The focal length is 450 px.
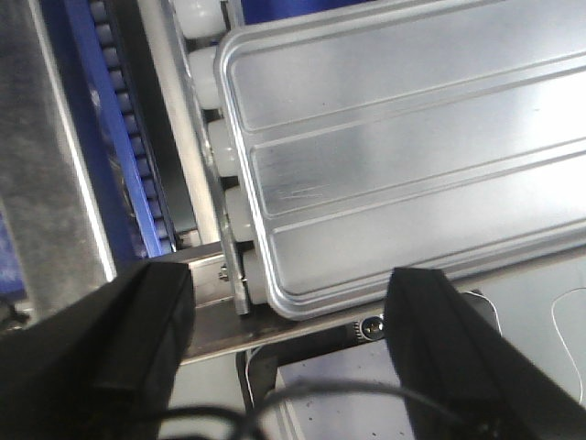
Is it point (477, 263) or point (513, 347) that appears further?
point (477, 263)

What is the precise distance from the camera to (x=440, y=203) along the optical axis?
0.668 feet

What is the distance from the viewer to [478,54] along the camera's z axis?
0.670 feet

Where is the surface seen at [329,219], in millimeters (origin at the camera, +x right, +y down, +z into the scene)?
(21, 9, 201)

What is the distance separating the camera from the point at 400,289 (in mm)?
105

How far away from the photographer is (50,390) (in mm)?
66

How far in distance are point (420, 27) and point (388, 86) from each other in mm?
30

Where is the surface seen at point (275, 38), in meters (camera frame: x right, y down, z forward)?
(-0.003, -0.067, 0.190)

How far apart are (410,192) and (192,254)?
4.33 inches

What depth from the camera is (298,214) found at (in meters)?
0.199

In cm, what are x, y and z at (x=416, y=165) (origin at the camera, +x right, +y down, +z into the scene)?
(6.0, -1.5, 20.3)

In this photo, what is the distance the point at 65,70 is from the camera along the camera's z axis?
0.191 metres

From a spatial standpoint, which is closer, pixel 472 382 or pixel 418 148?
pixel 472 382

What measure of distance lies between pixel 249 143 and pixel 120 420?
0.442 ft

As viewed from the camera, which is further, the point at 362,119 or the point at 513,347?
the point at 362,119

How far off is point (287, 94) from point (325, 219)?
0.057 metres

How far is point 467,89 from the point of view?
0.204m

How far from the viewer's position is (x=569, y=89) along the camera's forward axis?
0.211m

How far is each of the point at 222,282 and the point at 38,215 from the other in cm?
8.7

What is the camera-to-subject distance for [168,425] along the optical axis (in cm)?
9.2

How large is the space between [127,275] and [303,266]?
10.5 centimetres
